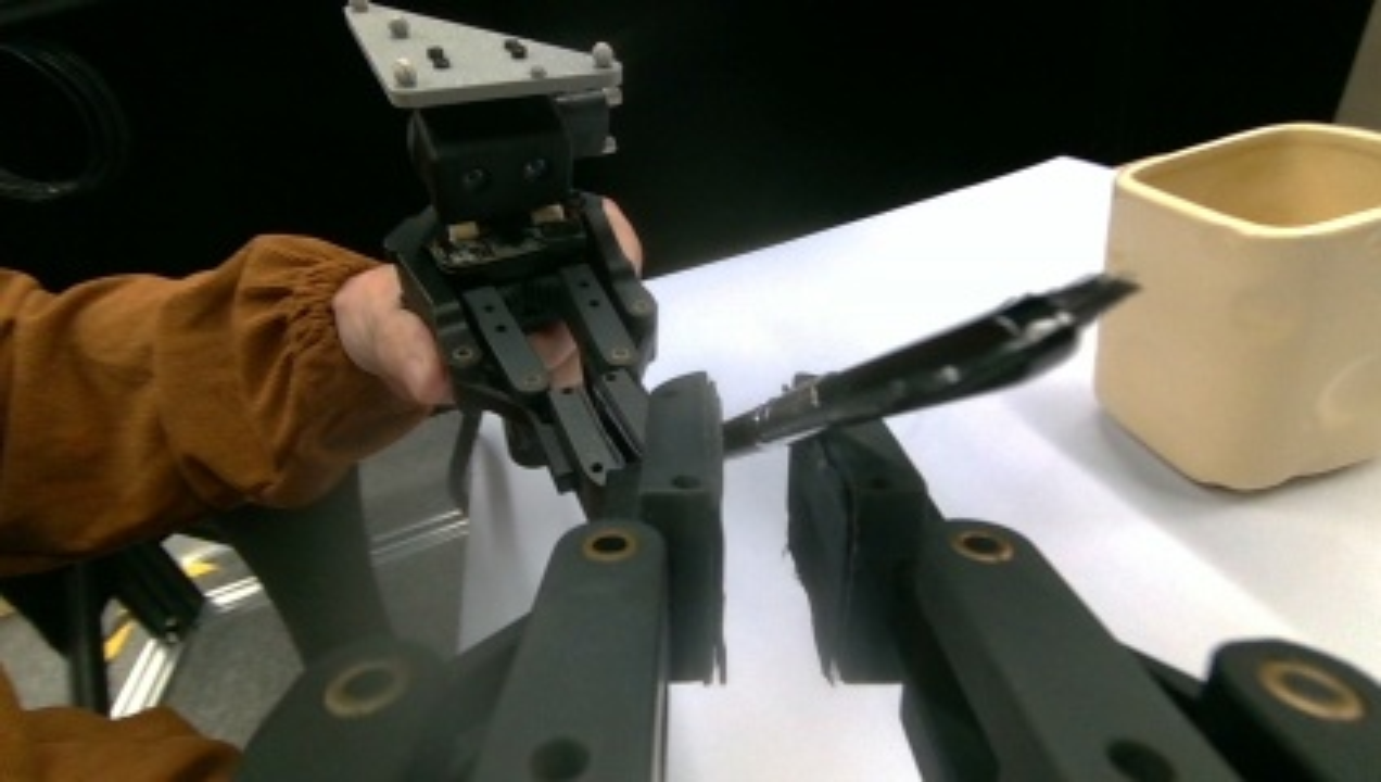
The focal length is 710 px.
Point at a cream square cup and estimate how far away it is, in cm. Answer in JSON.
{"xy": [1239, 350], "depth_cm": 23.3}
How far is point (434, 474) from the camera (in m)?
1.681
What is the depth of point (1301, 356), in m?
0.227
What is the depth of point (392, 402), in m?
0.308
